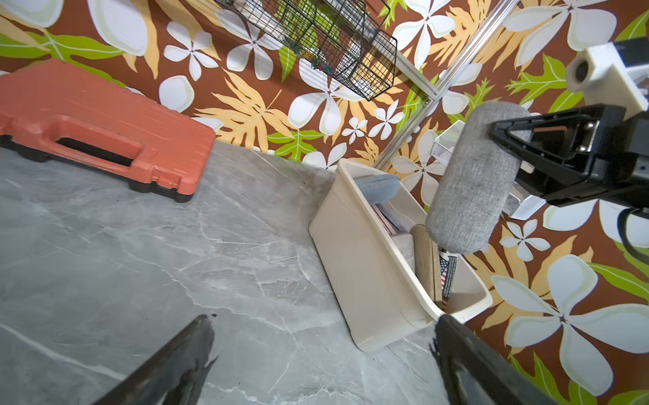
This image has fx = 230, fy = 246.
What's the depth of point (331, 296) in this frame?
44.0cm
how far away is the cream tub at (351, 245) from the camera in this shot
41.1cm
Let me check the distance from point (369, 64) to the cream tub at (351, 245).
49.5cm
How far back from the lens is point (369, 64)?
63.6cm
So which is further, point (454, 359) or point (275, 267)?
point (275, 267)
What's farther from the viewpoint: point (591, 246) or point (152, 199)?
point (591, 246)
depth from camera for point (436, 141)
64.8cm
